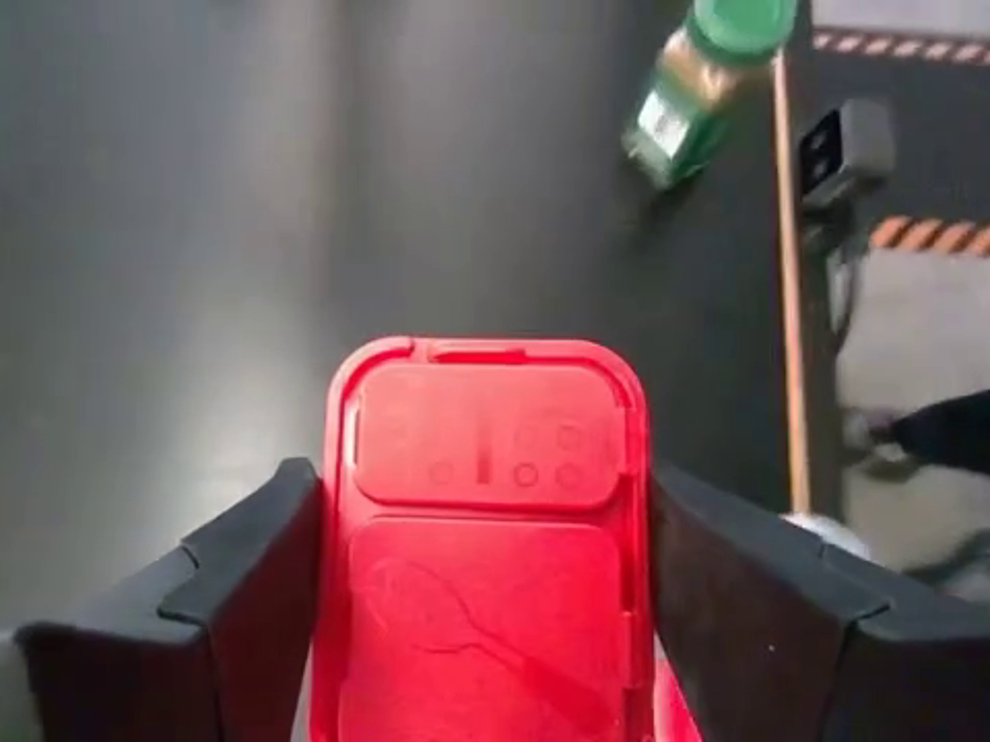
end effector line-up move for the green-lidded jar at (733, 31) ... 0.148 m to the right, 0.107 m up
remaining stroke from the fingertips to the green-lidded jar at (733, 31) ... 0.272 m
